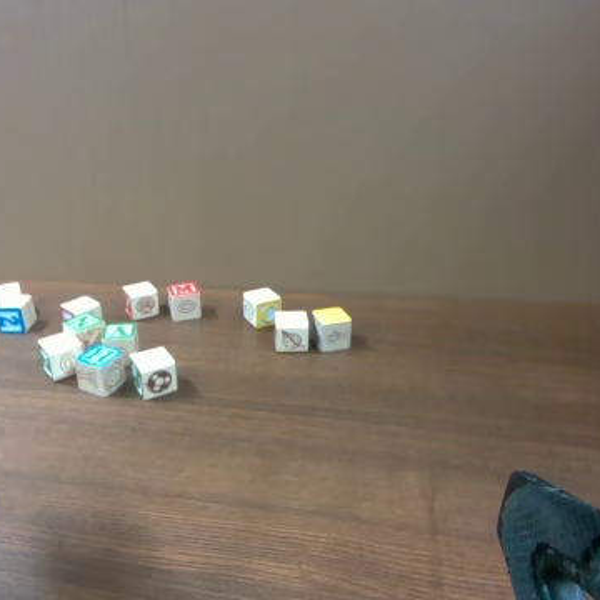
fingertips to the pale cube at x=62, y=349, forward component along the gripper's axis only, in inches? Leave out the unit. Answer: 13.2
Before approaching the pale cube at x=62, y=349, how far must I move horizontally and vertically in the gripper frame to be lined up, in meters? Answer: 0.156 left; 0.163 down
